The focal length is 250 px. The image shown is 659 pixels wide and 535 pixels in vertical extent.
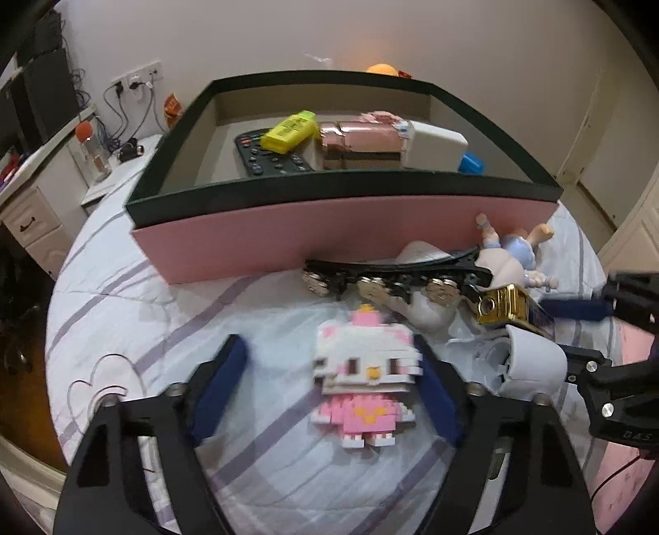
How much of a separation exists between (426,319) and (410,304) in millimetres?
11

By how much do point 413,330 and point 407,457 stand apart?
0.063 metres

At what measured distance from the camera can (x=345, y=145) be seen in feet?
0.463

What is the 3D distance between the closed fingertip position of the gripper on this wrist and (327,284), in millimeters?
30

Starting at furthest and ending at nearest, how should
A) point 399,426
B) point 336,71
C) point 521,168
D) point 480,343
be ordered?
point 336,71
point 521,168
point 480,343
point 399,426

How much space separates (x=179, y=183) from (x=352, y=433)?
0.174 metres

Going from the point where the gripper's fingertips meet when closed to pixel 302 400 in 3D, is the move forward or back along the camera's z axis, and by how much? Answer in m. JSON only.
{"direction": "back", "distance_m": 0.031}

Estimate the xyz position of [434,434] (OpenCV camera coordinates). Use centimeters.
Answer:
(5.0, 7.5, 9.0)

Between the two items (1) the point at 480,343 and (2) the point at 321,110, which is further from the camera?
(2) the point at 321,110

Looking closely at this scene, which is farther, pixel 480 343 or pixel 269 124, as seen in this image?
pixel 269 124

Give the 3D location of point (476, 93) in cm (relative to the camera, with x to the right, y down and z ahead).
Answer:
(91.1, -105.7, 102.6)

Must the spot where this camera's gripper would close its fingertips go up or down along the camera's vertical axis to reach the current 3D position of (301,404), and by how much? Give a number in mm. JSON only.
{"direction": "down", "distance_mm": 22}

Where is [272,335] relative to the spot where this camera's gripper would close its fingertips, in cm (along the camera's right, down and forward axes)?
(-2.4, -0.4, -1.5)

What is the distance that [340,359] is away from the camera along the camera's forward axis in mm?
97

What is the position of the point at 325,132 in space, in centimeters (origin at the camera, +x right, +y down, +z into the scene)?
(0.1, -8.5, 14.0)

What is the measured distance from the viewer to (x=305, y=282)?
0.130 metres

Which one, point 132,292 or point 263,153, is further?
point 263,153

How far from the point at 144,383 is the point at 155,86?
1163 millimetres

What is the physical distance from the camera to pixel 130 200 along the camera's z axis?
0.286 feet

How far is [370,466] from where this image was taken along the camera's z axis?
8.2cm

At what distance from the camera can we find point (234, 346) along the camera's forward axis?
0.098 meters

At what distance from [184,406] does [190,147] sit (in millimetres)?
184

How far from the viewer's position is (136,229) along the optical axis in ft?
0.309

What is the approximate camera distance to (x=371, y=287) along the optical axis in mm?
113

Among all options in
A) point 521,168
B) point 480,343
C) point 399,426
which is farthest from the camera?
point 521,168

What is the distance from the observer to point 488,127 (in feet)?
0.609

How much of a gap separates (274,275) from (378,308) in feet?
0.187
